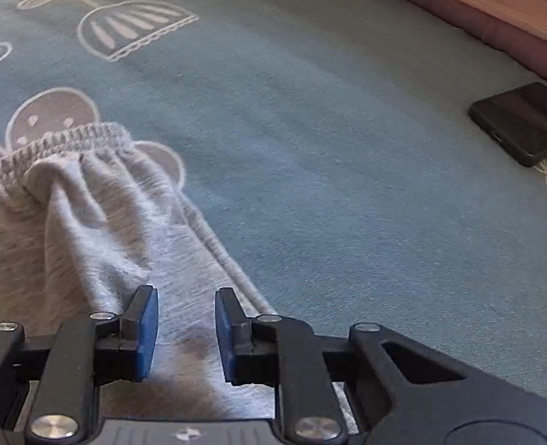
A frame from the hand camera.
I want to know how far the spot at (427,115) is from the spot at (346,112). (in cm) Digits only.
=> 7
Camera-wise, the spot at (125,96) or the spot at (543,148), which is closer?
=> spot at (125,96)
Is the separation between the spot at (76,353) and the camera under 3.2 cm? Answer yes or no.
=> no
